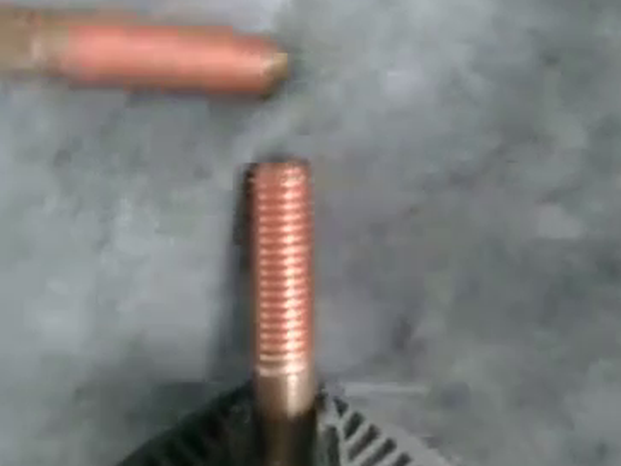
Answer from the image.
Input: Is the copper bolt at (283, 268) in excess of 200 millimeters from the lens? Write 1 for yes and 0 for no.
Output: 0
Input: Give me the range from the camera to pixel (259, 43). [mm] A rough figure will do.
Output: 113 millimeters.
Input: Pixel (76, 360) is how far from the camera? [mm] A rough figure will do.
Output: 121 millimeters.
Input: Any idea how far pixel (96, 394) is from the copper bolt at (283, 268)? [mm] A rough figure will do.
Output: 38 millimeters.
Input: What depth would a depth sensor at the camera report for pixel (512, 196)? [mm] A rough figure will do.
Output: 114 millimeters.
